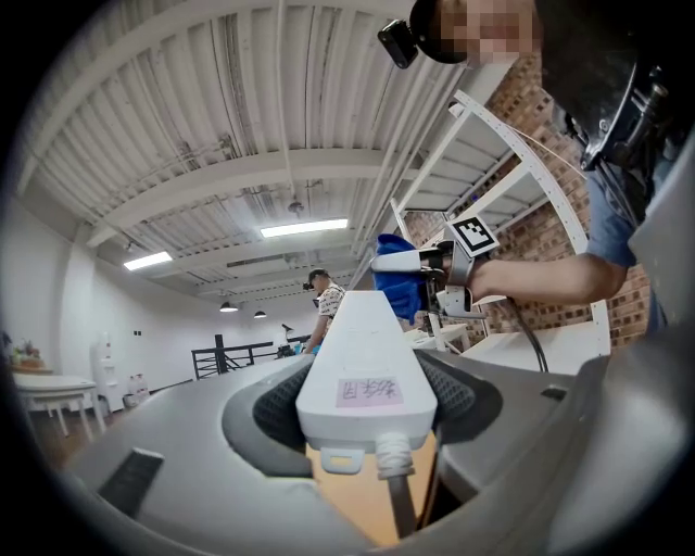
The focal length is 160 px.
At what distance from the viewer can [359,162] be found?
1.584m

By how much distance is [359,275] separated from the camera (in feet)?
14.017

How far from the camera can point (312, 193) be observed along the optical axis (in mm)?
2198

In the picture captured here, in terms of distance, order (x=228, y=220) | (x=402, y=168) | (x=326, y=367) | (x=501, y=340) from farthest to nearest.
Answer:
(x=228, y=220), (x=402, y=168), (x=501, y=340), (x=326, y=367)

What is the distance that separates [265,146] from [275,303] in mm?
3729

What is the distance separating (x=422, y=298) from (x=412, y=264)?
0.053m

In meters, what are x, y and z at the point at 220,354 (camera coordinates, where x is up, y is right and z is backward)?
(-1.520, -2.551, -2.389)

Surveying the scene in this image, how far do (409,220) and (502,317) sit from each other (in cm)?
168.2

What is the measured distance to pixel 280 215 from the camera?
245.1 centimetres

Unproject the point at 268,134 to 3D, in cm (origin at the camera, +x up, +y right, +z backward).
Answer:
(143.8, -89.5, -125.0)

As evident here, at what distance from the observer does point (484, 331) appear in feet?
4.135

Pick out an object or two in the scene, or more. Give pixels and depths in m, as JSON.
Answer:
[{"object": "cloth", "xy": [396, 283], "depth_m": 0.225}]

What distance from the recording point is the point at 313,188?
2110 millimetres

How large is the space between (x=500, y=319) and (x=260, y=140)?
292.5cm

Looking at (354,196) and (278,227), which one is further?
(354,196)

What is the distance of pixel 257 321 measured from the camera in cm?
390.4

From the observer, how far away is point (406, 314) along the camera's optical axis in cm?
22.1

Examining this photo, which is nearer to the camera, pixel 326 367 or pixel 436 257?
pixel 326 367
